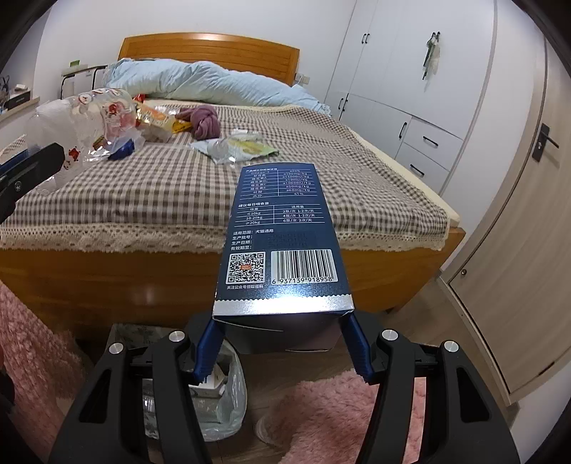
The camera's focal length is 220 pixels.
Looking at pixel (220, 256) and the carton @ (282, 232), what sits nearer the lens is the carton @ (282, 232).
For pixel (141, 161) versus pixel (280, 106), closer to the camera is pixel (141, 161).
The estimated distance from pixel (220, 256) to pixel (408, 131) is 142.9 centimeters.
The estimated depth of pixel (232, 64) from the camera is 153.4 centimeters.
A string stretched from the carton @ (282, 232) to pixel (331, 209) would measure 21.7 centimeters.
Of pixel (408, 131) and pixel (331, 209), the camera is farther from pixel (408, 131).
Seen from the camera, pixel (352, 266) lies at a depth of 39.6 centimeters.
